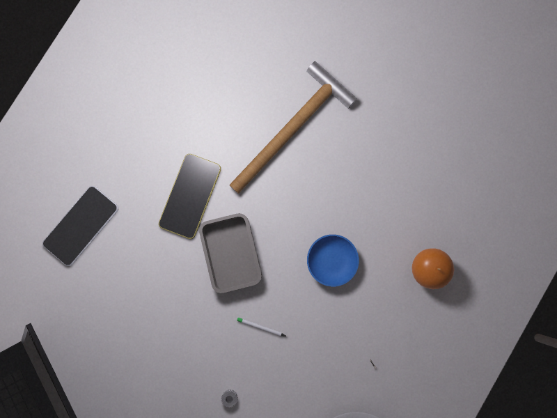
Estimate the real-world distance between the hammer at <296, 122> and the spot at pixel <224, 226>. Roughly is fine. Say it as you would aloud.
Twenty-four centimetres.
Is the pen at <260, 327> less than 50 centimetres out from the lens?
No.
What distance is the hammer at <296, 122> from the camera at? Roughly is fine. Say it as you would aloud.
One hundred three centimetres.
